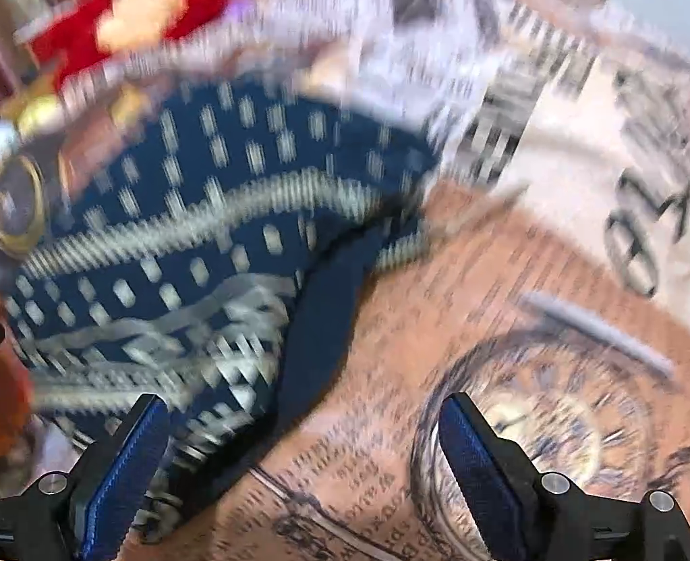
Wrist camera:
<question>Depth of the point at (48, 122) from the viewer?</question>
<answer>11.6 in.</answer>
<question>Quick one: the point at (423, 36) nearer the lens than the point at (7, 252)?</question>
<answer>No.</answer>
<question>What's the camera depth reading for the point at (456, 389)?</question>
<answer>7.8 in.</answer>
<question>Which is the more distant of the point at (76, 345) and the point at (206, 519)?</question>
<answer>The point at (76, 345).</answer>
